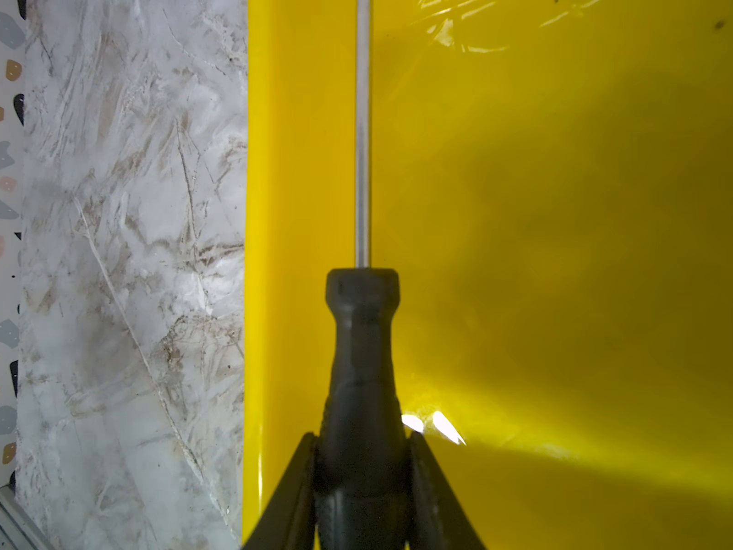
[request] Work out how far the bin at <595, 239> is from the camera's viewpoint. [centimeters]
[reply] 11.1 centimeters
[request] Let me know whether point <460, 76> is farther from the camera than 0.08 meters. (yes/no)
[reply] yes
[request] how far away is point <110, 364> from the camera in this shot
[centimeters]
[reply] 28.2 centimeters
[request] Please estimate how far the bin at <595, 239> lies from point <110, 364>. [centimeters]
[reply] 37.2 centimeters
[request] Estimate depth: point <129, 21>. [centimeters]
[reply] 26.2 centimeters
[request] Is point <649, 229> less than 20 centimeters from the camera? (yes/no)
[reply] yes
